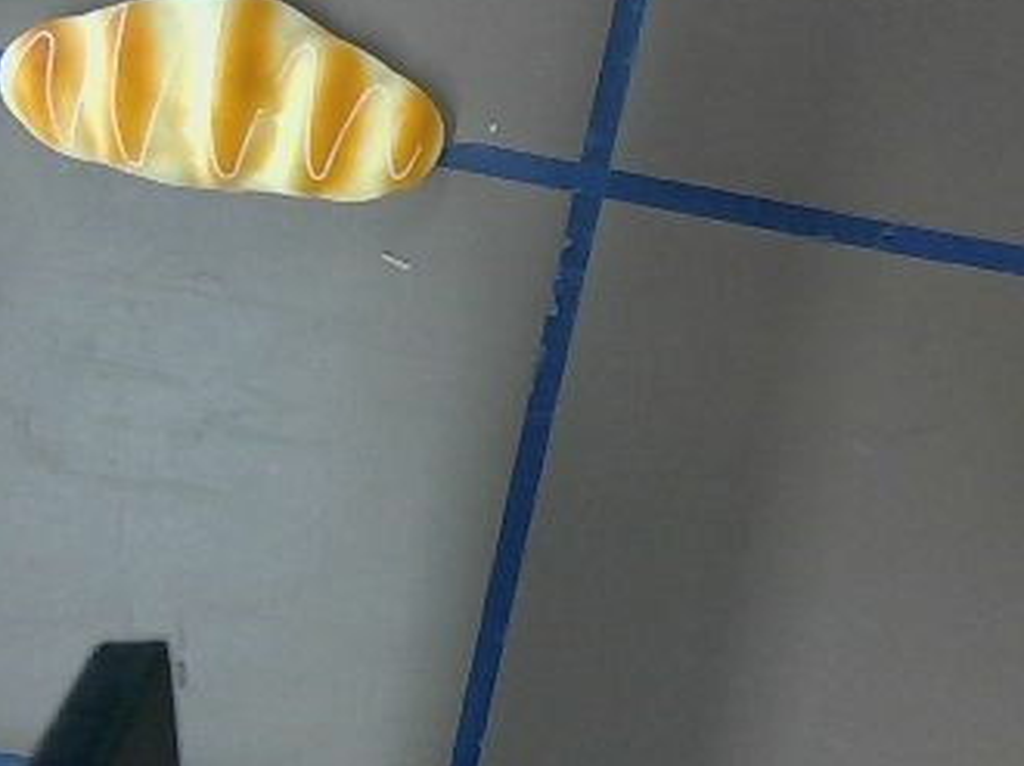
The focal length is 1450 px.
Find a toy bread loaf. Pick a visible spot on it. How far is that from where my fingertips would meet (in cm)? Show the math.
Where the fingertips would meet: pixel (610, 673), depth: about 15.9 cm
Toy bread loaf: pixel (224, 97), depth: about 42.9 cm
Forward = object depth - fingertip depth = 42.9 - 15.9 = 27.0 cm
Right of the fingertips: about -9.5 cm
Down from the fingertips: about -10.5 cm
Total distance = sqrt(forward^2 + right^2 + down^2) = sqrt(27.0^2 + (-9.5)^2 + (-10.5)^2) = 30.5 cm
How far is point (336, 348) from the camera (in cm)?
47.6
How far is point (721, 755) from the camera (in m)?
0.51
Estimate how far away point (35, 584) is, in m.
0.49
